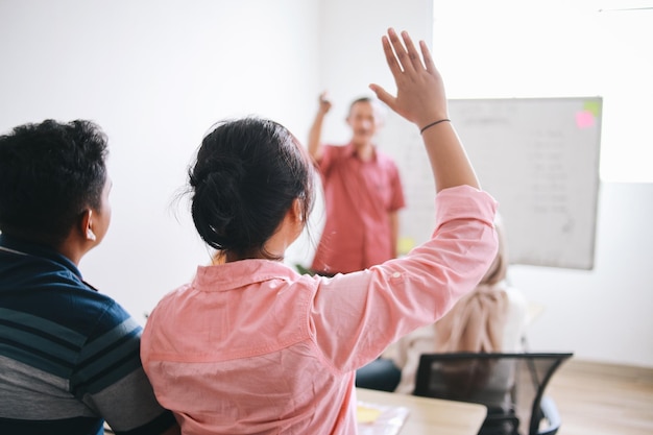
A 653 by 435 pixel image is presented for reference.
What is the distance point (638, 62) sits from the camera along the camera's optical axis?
291 centimetres

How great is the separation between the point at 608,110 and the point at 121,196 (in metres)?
2.55

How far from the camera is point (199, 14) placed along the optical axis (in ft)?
8.36

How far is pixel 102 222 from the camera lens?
92 cm

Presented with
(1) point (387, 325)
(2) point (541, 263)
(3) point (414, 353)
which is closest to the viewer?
(1) point (387, 325)

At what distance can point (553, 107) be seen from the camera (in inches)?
128

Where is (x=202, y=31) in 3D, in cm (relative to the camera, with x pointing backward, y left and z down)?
(-258, 55, -82)

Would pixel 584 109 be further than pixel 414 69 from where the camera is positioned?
Yes

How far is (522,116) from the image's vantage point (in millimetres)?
3332

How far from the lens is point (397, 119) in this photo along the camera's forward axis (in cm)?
355

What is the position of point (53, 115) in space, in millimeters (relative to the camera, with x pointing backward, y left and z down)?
(-1836, 857, -321)

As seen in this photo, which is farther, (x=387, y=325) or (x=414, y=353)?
(x=414, y=353)

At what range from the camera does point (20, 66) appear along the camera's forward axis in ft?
5.56

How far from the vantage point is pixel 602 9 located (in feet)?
8.98

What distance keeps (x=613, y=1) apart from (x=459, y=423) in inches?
86.7

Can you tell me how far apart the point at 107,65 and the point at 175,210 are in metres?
0.61

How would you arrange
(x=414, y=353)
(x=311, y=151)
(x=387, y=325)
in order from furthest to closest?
(x=311, y=151), (x=414, y=353), (x=387, y=325)

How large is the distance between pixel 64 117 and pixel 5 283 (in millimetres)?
1196

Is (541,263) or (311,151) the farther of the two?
(541,263)

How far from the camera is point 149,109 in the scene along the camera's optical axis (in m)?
2.27

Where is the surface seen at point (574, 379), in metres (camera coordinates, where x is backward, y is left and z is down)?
(-3.49, -1.48, 0.97)

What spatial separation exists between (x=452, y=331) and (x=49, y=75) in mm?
1463

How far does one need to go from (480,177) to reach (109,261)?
2.24 meters
